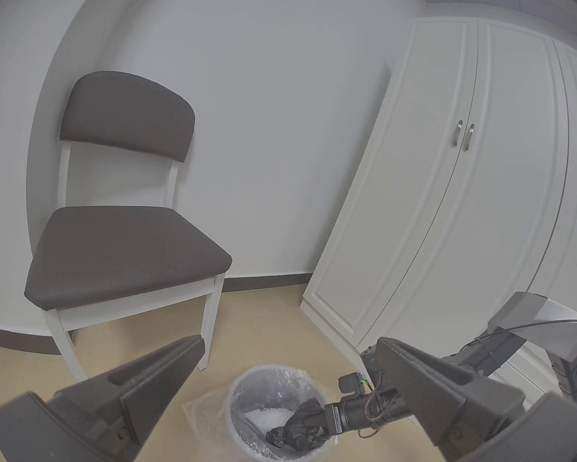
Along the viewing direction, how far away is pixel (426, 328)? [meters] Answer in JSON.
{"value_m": 0.529}
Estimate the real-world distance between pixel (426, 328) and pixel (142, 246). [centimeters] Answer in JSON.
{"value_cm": 86.9}
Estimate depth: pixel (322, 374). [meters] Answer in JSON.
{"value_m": 0.641}
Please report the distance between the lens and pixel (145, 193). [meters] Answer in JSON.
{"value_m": 0.547}
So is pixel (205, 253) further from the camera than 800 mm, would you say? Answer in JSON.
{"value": false}
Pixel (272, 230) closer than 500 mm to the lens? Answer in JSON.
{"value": false}
